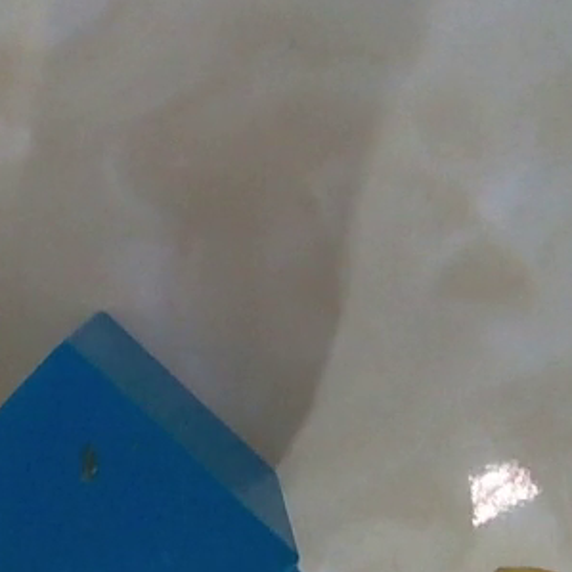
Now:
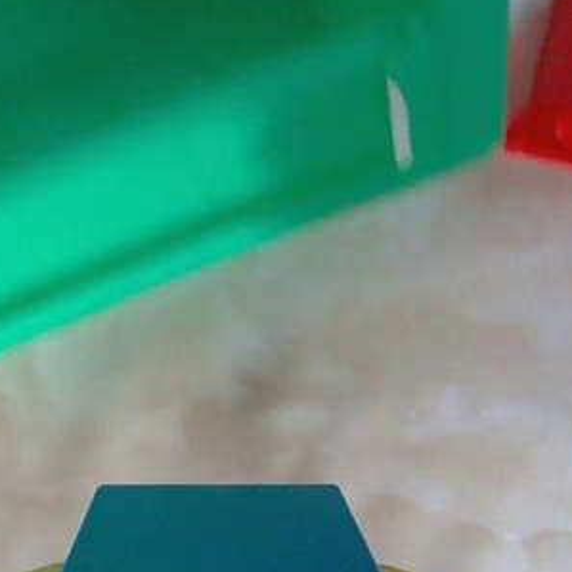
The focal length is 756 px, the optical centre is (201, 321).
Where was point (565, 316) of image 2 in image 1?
out of view
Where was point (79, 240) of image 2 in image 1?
out of view
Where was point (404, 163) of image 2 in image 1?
out of view
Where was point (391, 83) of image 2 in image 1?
out of view
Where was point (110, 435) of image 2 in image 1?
out of view
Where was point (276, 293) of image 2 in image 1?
out of view
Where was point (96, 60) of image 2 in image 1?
out of view
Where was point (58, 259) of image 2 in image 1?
out of view
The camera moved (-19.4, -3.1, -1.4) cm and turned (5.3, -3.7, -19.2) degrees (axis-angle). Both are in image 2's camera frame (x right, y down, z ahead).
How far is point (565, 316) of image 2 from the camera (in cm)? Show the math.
In image 1: out of view, so can't triangulate
Estimated depth ≈ 14.3 cm
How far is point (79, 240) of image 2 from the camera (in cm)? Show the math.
In image 1: out of view, so can't triangulate
Estimated depth ≈ 11.0 cm
